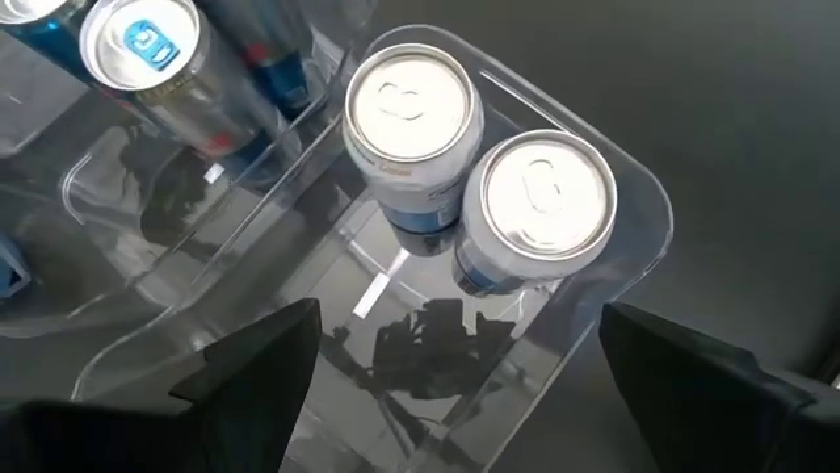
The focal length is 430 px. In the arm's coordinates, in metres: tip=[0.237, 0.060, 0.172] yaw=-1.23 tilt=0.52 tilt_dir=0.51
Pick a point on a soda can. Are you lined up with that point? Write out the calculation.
Soda can: pixel (412, 130)
Going straight down, the gripper lands at: (462, 306)
Error right in the picture ≈ -0.019 m
Error up in the picture ≈ 0.074 m
Picture right, in the arm's axes = (cos(yaw), sin(yaw)) = (cos(-1.23), sin(-1.23)) = (0.334, -0.942)
Picture up, in the arm's axes = (-sin(yaw), cos(yaw)) = (0.942, 0.334)
Move = error right * picture right + error up * picture up = -0.019 * (0.334, -0.942) + 0.074 * (0.942, 0.334) = (0.063, 0.043) m
Goal = tip + move = (0.237, 0.060) + (0.063, 0.043) = (0.300, 0.103) m
Length of the move = sqrt(0.063^2 + 0.043^2) = 0.076 m
Lined up (within 0.02 m)? 0.076 >= 0.02, so no
